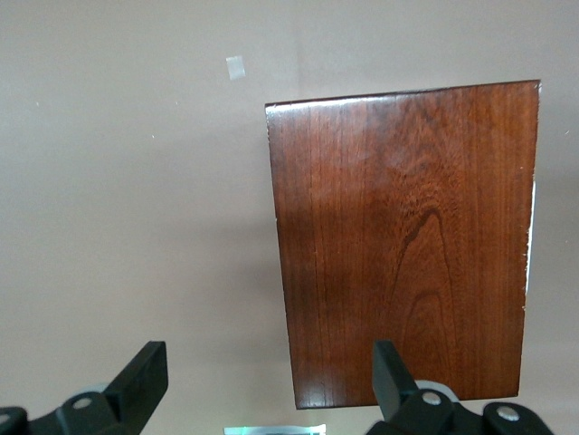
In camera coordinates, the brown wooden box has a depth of 35.0 cm.
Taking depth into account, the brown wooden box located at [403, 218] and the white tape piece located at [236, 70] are 34.0 cm apart.
